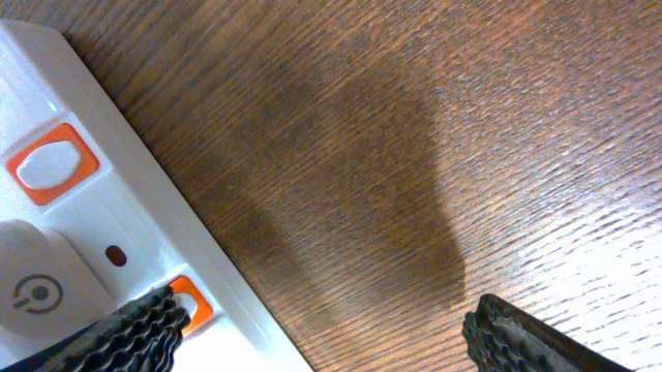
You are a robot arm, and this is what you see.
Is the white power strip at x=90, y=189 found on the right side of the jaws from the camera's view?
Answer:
No.
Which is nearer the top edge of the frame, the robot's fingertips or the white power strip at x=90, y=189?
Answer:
The white power strip at x=90, y=189.
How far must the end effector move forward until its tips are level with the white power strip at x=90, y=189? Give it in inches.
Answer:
Approx. 0.5 in.
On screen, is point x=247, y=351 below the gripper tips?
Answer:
Yes.
